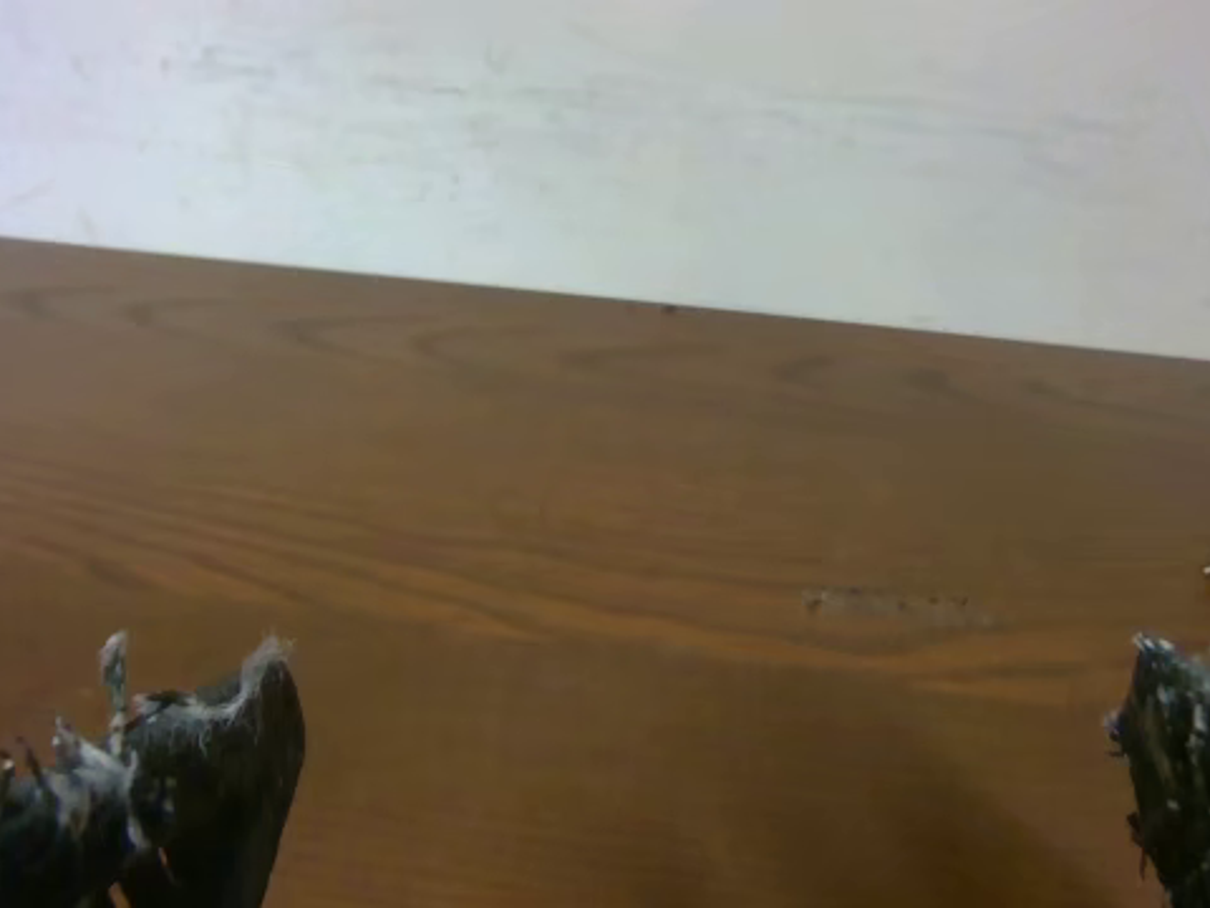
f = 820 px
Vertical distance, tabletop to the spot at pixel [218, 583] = 0.0 inches
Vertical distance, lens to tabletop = 9.5 inches
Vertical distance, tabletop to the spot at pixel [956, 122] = 5.7 inches
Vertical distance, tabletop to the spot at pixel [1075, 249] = 2.8 inches
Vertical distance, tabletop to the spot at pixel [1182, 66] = 7.4 inches
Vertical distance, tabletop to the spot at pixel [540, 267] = 0.8 inches
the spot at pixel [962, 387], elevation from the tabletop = 0.0 inches
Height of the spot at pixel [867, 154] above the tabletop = 4.7 inches
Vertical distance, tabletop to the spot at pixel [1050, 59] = 7.3 inches
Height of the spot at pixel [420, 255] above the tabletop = 0.8 inches
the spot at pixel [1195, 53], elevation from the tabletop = 7.7 inches
